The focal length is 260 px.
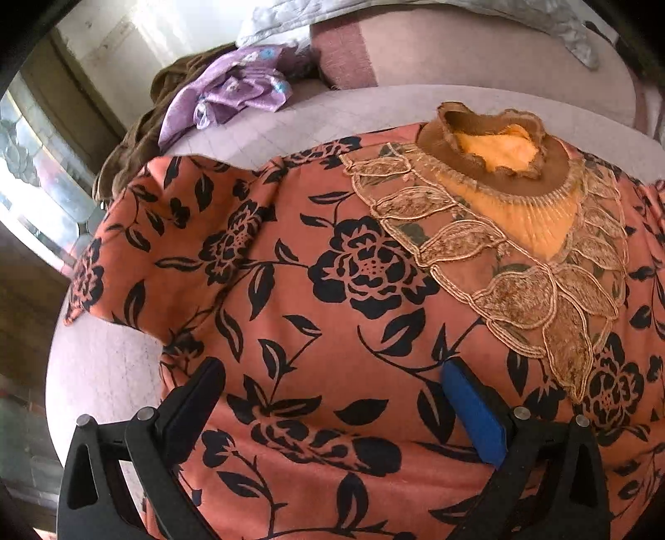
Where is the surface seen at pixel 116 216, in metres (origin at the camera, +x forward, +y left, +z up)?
(0.141, 0.168, 0.056)

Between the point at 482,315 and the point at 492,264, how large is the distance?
0.096 feet

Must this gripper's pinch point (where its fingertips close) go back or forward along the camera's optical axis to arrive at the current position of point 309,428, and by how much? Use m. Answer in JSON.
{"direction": "back", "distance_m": 0.024}

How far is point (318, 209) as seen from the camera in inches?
6.91

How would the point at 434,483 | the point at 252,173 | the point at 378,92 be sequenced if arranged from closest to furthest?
the point at 434,483
the point at 252,173
the point at 378,92

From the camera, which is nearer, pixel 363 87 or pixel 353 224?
pixel 353 224

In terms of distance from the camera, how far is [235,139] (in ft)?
0.982

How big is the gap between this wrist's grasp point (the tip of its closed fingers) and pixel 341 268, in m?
0.048

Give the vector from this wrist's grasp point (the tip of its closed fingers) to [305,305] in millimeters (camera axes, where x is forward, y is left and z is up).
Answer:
(9, 14, 25)

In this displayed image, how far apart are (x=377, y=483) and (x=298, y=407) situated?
0.054 m

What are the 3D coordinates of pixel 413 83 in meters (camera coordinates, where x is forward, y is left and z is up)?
(0.297, -0.132, 0.327)

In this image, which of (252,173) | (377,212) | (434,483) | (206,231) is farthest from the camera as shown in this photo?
(252,173)

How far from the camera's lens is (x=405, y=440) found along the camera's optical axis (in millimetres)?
95

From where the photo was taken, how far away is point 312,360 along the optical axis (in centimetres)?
12.4

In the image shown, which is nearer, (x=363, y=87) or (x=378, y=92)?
(x=378, y=92)

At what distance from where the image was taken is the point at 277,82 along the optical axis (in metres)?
0.281

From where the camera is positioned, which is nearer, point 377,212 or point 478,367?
point 478,367

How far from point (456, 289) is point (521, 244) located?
0.178ft

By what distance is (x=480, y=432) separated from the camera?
0.069m

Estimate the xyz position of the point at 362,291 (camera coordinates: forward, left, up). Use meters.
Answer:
(0.134, -0.016, -0.002)

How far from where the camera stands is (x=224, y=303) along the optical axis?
6.09 inches

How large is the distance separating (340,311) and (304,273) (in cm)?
3.5

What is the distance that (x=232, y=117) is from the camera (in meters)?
0.335

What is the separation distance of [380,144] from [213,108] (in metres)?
0.299

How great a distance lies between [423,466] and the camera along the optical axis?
85mm

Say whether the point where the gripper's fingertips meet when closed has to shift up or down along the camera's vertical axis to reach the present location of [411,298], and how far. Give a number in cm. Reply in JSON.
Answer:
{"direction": "up", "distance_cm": 3.0}

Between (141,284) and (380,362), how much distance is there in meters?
0.153
